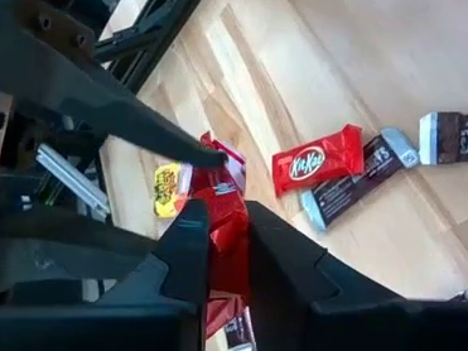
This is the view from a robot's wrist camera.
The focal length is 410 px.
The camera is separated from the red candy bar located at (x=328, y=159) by 29.3 centimetres.
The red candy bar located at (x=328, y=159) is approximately 3.0 centimetres in width.
